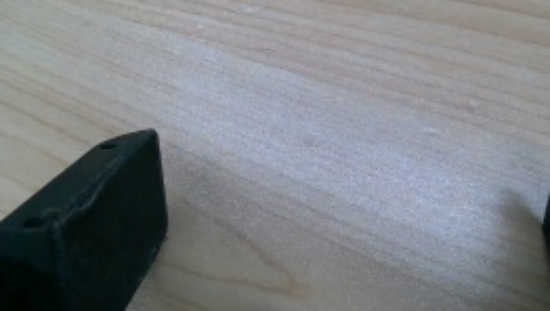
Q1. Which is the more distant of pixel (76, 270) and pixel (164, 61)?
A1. pixel (164, 61)

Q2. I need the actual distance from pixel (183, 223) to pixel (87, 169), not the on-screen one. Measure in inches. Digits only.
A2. 1.3

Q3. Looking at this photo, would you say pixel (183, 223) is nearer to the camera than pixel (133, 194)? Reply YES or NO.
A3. NO.

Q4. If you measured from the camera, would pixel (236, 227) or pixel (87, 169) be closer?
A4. pixel (87, 169)

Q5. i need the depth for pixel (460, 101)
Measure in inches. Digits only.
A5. 4.3

